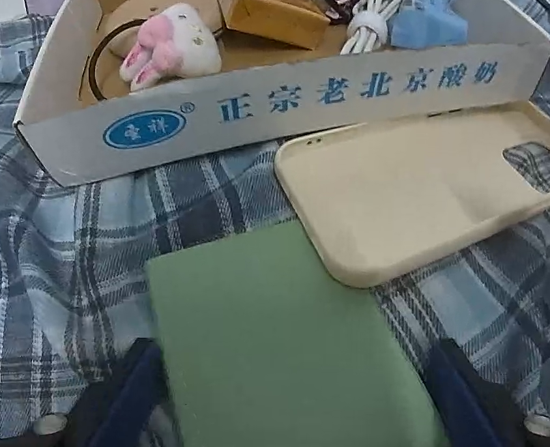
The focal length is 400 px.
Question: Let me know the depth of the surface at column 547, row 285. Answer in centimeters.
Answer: Around 13 centimeters.

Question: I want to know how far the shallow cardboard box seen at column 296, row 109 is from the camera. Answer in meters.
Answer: It's about 0.15 meters away.

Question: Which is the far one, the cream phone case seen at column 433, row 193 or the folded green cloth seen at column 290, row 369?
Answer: The cream phone case is the more distant one.

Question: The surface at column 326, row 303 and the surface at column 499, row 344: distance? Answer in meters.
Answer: Somewhere around 0.06 meters.

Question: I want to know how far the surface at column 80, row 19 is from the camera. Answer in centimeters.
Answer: Roughly 20 centimeters from the viewpoint.

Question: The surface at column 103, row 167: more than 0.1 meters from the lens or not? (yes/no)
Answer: yes

